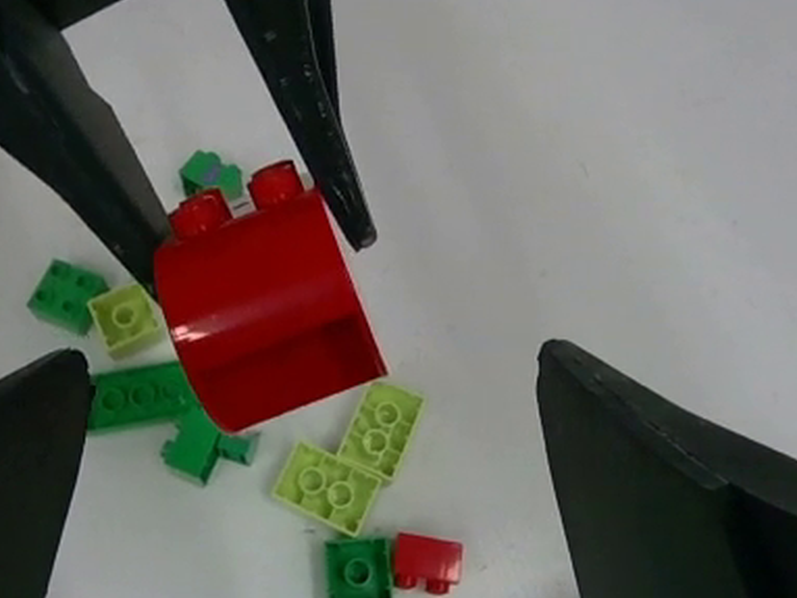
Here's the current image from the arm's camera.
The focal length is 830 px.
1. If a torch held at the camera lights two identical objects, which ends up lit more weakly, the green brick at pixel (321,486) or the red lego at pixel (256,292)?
The green brick
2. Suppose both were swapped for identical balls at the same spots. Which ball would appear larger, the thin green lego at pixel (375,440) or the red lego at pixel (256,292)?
The red lego
